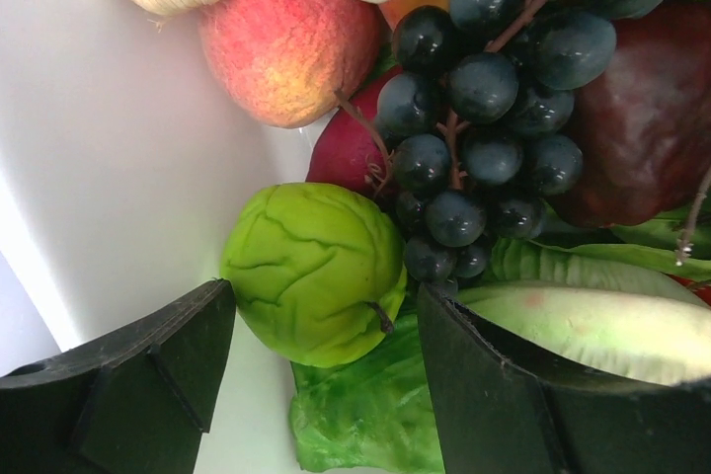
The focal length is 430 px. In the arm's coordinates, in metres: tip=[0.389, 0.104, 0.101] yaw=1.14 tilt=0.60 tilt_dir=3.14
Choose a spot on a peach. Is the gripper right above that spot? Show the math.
Peach: pixel (289, 48)
Where the gripper would land: (324, 289)
Gap right in the picture ≈ -0.018 m
Gap up in the picture ≈ 0.078 m
Picture right, in the arm's axes = (cos(yaw), sin(yaw)) = (cos(1.14), sin(1.14)) = (0.418, 0.909)
Picture up, in the arm's axes = (-sin(yaw), cos(yaw)) = (-0.909, 0.418)
Move = gap right × picture right + gap up × picture up = -0.018 × (0.418, 0.909) + 0.078 × (-0.909, 0.418) = (-0.078, 0.016) m
Goal = tip + move = (0.389, 0.104) + (-0.078, 0.016) = (0.311, 0.120) m
Length of the move = √((-0.078)² + 0.016²) = 0.080 m
Lined up (within 0.02 m)? 0.080 ≥ 0.02, so no
